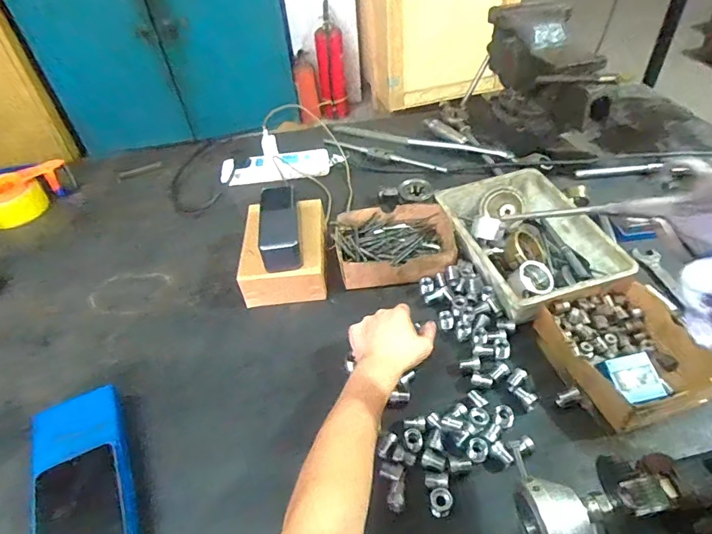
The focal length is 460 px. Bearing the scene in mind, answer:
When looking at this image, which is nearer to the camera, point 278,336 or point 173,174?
point 278,336

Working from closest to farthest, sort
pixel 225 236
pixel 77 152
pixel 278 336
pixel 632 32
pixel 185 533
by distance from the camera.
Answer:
pixel 185 533
pixel 278 336
pixel 225 236
pixel 632 32
pixel 77 152

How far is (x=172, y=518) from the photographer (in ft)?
1.514

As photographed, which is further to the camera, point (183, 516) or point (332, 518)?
point (183, 516)

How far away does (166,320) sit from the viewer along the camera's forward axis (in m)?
0.648

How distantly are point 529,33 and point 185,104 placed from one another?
1742mm

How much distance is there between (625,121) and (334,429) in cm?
97.9

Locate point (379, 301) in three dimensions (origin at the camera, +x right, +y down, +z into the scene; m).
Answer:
(0.034, 0.050, 0.669)

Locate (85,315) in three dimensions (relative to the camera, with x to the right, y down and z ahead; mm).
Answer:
(-410, 74, 692)

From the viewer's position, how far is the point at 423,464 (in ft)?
1.537

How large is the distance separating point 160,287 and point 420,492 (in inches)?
19.31

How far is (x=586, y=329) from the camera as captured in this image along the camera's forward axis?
1.840 feet

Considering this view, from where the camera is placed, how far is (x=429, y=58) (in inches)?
78.77

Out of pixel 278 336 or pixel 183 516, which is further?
pixel 278 336

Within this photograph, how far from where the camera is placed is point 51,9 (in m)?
1.936

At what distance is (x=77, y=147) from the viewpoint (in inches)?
91.31

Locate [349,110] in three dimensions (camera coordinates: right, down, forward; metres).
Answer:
(-0.035, -0.848, 2.473)

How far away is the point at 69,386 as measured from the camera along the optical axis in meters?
0.625

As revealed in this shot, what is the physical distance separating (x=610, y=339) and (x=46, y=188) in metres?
1.039

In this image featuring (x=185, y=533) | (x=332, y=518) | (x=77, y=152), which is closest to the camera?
(x=332, y=518)

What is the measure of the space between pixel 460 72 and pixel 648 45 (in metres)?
0.877

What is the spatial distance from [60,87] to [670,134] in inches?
95.97

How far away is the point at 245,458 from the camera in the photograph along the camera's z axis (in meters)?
0.523
